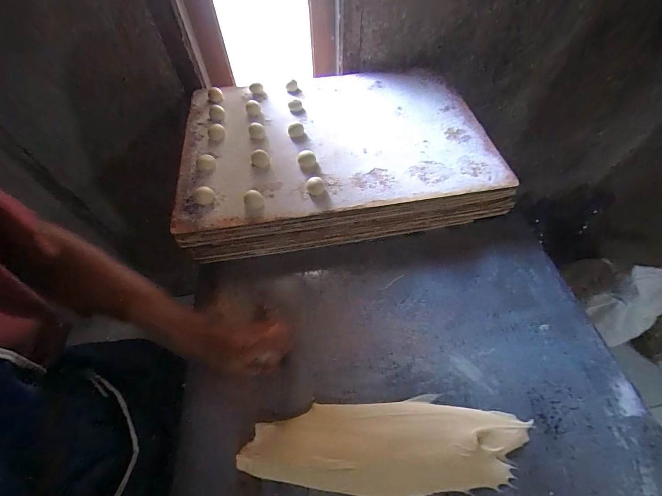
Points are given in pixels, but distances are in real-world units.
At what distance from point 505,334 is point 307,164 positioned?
43.7cm

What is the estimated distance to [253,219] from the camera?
0.490 metres

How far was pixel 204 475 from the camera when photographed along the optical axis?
36.7cm

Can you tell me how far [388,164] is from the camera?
567 millimetres

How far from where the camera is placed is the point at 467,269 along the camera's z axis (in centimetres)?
52.6

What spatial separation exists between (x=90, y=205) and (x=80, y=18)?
0.492m

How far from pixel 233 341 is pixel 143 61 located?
733 mm

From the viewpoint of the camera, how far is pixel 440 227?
0.580 m

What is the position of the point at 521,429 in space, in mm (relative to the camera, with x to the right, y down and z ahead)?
(248, 237, 387)

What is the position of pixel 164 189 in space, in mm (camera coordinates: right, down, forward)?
(-517, -183, 922)

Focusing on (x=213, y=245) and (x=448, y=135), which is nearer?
(x=213, y=245)

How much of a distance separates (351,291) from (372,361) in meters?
0.118

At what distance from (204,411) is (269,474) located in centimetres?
11.7

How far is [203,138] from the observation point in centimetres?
61.4

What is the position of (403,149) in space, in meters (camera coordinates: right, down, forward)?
(0.144, -0.196, 0.592)

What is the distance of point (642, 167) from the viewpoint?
121.2 cm

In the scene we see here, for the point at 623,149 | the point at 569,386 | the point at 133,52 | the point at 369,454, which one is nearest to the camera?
the point at 369,454

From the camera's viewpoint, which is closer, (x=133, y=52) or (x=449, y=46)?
(x=133, y=52)

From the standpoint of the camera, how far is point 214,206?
0.511 metres

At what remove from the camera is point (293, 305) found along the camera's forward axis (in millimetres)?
492

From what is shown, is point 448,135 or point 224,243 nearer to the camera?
point 224,243

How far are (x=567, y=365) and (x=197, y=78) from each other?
952 mm

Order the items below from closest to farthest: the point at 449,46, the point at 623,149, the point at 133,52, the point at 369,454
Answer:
the point at 369,454
the point at 133,52
the point at 449,46
the point at 623,149
